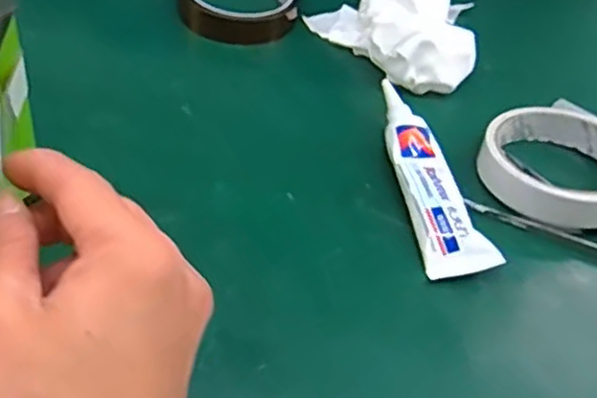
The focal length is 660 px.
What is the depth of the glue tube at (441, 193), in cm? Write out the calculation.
Endpoints: (383, 80), (492, 269)
Physical size ≈ 12.7 cm
Size in the image = √((492 − 383)² + (269 − 80)²) = 218 px
Distance from the camera = focal length × physical size / size in the image = 660 × 12.7 / 218 = 38.4 cm
